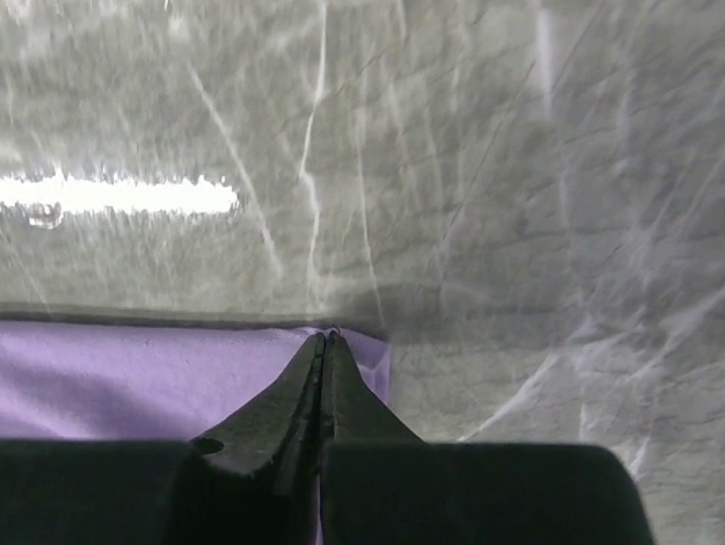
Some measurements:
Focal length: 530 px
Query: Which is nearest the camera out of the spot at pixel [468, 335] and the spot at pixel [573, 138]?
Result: The spot at pixel [573, 138]
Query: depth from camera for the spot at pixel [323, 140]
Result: 12.5 centimeters
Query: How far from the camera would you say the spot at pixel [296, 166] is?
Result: 12.9 centimeters
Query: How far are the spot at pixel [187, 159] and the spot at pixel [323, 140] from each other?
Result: 3.4 centimeters
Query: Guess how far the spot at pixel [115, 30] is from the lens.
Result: 11.5 centimeters
